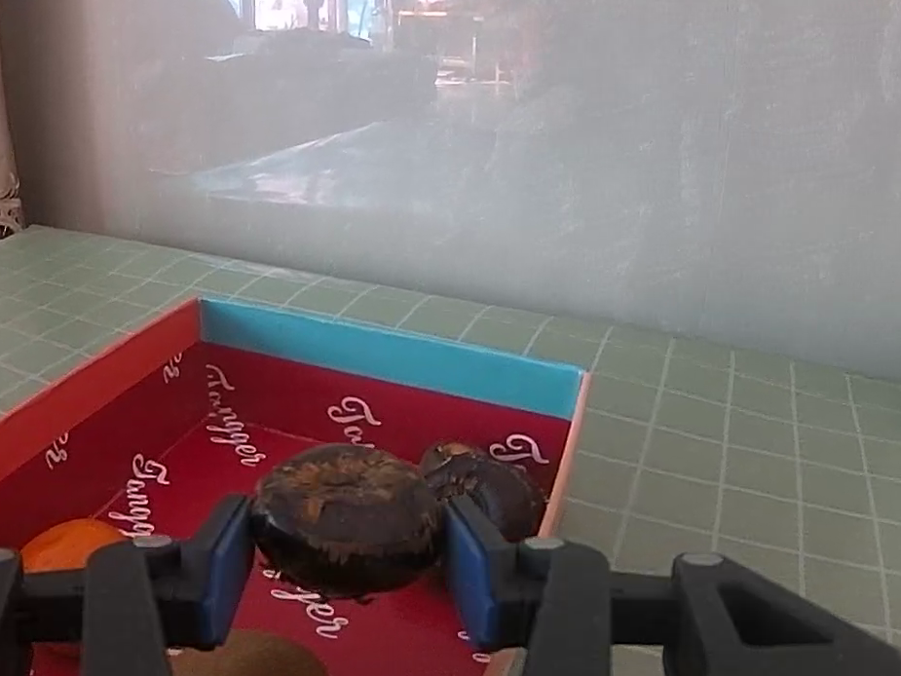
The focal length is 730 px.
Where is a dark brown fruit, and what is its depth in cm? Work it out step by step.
Position in the image: (346, 520)
Opposite edges: (254, 521), (439, 521)
Apparent size = 439 - 254 = 185 px
Physical size ~ 3.2 cm
Distance from the camera = focal length * physical size / apparent size = 730 * 3.2 / 185 = 12.6 cm
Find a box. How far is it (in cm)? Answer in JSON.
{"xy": [200, 401], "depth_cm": 31.2}
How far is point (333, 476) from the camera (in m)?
0.131
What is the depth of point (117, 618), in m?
0.074
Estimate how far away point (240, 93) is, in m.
0.519
